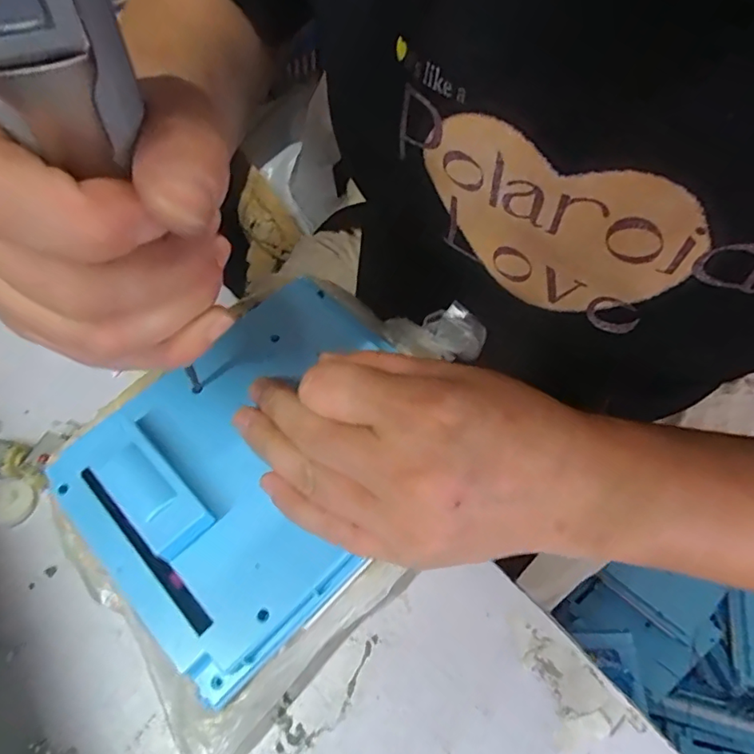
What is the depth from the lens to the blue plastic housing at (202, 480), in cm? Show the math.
Opposite edges: (101, 567), (391, 347)
Physical size parallel to the image plane ≈ 15.8 cm
Size in the image = √((391 - 101)² + (567 - 347)²) = 364 px
Focal length ≈ 530 px
Depth = focal length · physical size / size in the image = 530 · 15.8 / 364 = 23.0 cm
